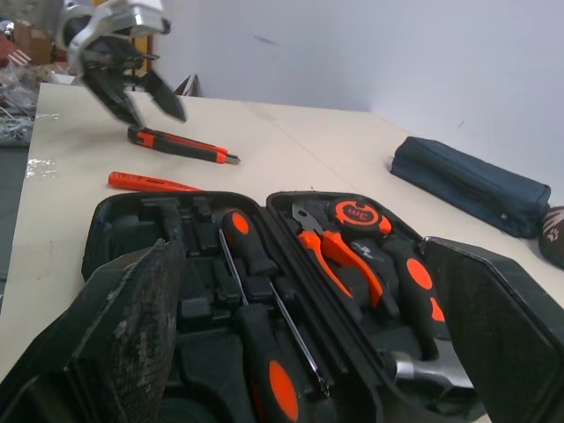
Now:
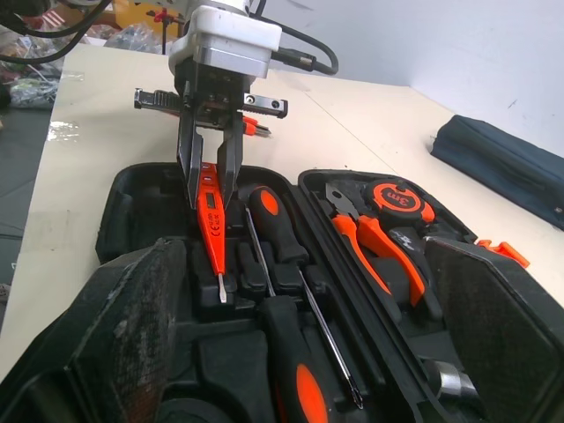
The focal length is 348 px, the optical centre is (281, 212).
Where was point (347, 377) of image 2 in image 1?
[315, 370]
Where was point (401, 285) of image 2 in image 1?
[362, 289]
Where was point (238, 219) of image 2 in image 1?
[212, 240]
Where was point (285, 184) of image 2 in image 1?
[254, 206]
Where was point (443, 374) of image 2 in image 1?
[399, 362]
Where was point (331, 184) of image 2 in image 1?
[297, 204]
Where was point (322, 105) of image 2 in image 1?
[288, 132]
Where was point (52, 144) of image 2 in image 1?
[31, 181]
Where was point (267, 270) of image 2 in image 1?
[240, 282]
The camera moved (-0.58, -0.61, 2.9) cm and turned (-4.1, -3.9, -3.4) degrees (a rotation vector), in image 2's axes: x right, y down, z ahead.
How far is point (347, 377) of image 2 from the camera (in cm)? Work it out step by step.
Same point in image 1: (315, 370)
Lens distortion: small
With the camera's turn undone = (315, 370) rotated by (4.1, 3.9, 3.4) degrees = (329, 344)
Shift in y = 344 - 377 = -33 px
Pixels from centre = 344 - 212 = 132 px
Depth = (focal length * move down - pixels from centre * move ahead) / shift = (348 * (-0.61) - 132 * 2.9) / (-33) = (-212.28 - 382.8) / (-33) = -595.08 / (-33) = 18.0 cm
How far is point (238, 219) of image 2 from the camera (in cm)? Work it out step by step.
Same point in image 1: (212, 240)
Lens distortion: small
With the camera's turn undone = (212, 240) rotated by (4.1, 3.9, 3.4) degrees = (236, 211)
Shift in y = 211 - 219 = -8 px, too small to triangulate
Depth by eye ≈ 27.2 cm
